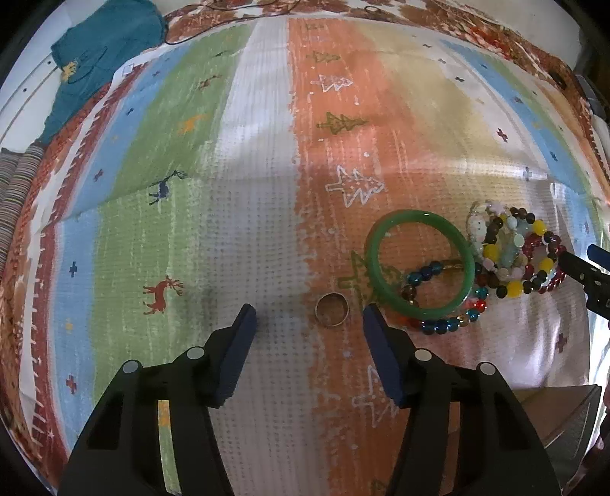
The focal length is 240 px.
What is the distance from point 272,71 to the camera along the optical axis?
203 mm

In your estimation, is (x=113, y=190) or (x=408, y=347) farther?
(x=113, y=190)

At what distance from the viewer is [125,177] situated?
0.544 feet

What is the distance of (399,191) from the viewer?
6.11 inches

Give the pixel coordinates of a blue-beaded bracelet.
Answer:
[450,322]

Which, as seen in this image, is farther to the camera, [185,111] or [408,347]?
[185,111]

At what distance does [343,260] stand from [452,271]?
77 millimetres

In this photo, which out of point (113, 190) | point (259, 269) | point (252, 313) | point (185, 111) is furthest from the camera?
point (185, 111)

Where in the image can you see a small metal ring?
(332, 309)

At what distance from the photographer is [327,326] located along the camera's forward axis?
12.5 centimetres

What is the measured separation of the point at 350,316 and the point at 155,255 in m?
0.136

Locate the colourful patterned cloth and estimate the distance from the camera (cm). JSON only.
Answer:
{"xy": [267, 153], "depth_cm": 16.4}

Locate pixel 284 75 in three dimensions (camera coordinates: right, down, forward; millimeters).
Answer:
(-26, -190, 199)

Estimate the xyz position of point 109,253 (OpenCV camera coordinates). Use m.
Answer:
(-0.166, 0.001, 0.142)

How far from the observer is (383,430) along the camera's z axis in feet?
0.336

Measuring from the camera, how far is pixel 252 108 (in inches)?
7.16

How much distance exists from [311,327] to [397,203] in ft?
0.328

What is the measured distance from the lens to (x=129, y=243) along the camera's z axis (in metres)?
0.143

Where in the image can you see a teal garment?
(103,57)

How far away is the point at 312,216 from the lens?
0.148 m

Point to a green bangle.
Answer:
[419,263]

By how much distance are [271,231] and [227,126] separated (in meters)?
0.111
